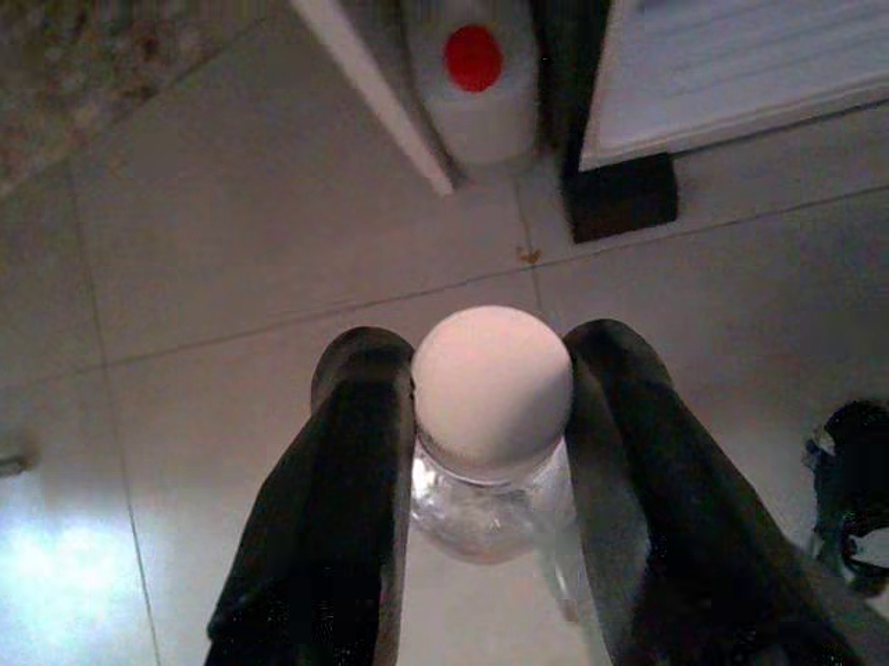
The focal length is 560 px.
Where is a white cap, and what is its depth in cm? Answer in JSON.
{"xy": [492, 368], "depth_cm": 8.6}
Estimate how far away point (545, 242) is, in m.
0.620
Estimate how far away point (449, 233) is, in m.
0.640
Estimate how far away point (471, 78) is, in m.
0.409
